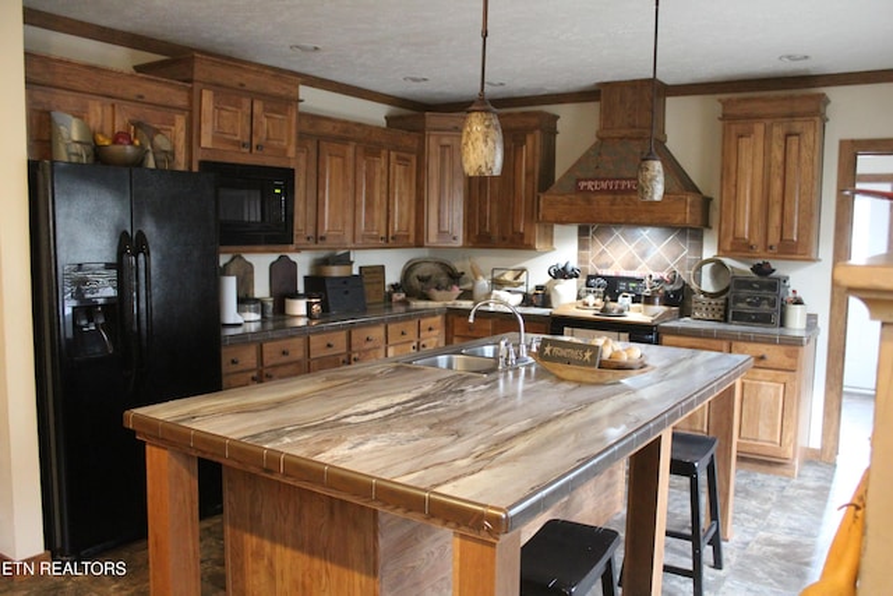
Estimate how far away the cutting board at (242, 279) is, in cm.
523.4
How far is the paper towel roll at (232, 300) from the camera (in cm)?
473.8
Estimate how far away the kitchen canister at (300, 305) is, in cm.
535.5
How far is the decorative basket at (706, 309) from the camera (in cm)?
539.1
